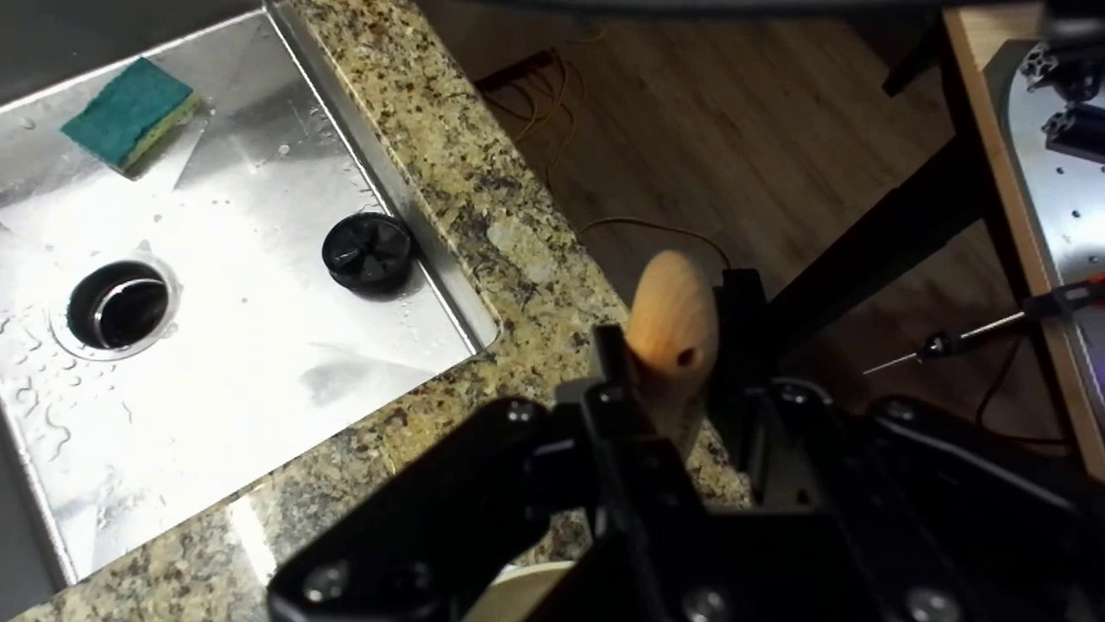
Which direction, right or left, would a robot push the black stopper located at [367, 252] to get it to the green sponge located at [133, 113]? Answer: Left
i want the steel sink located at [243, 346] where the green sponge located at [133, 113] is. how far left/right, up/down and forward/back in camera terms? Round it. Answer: Left: 0.13 m, up: 0.24 m, forward: 0.04 m
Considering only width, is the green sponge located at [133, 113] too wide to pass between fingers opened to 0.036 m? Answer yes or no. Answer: Yes
